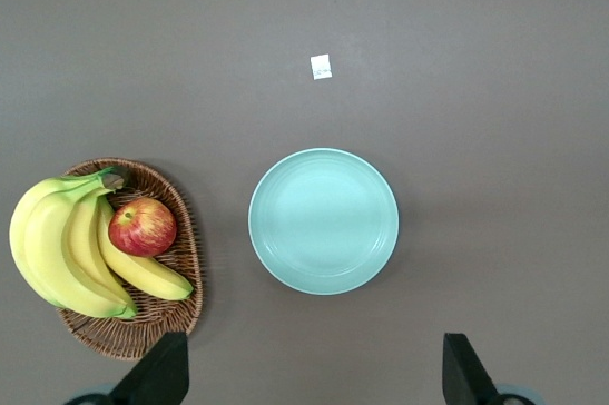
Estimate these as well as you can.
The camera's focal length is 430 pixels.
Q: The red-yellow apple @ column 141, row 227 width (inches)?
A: 3.0
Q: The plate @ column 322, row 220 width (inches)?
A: 7.8
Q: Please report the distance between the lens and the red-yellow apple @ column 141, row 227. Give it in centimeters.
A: 52.3
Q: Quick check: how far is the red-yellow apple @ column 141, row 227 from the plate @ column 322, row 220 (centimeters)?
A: 22.6
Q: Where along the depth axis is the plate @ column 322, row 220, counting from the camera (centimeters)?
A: 58.9
